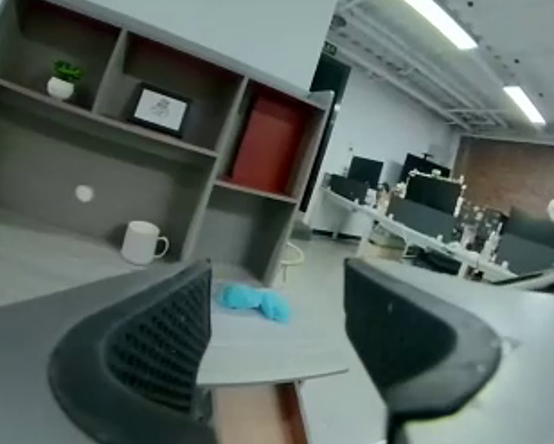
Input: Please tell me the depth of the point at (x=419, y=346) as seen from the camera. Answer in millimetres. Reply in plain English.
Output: Along the camera's viewing axis, the point at (x=419, y=346) is 82 mm out.
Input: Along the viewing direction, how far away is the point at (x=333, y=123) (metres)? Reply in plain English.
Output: The camera sees the point at (x=333, y=123) at a depth of 3.904 m.
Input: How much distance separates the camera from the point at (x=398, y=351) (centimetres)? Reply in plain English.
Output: The point at (x=398, y=351) is at a depth of 9.4 cm.
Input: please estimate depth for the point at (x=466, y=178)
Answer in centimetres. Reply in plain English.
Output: Along the camera's viewing axis, the point at (x=466, y=178) is 468.8 cm out.
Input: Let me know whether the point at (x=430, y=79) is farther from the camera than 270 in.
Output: no
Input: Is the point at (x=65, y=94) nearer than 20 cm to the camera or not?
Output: no
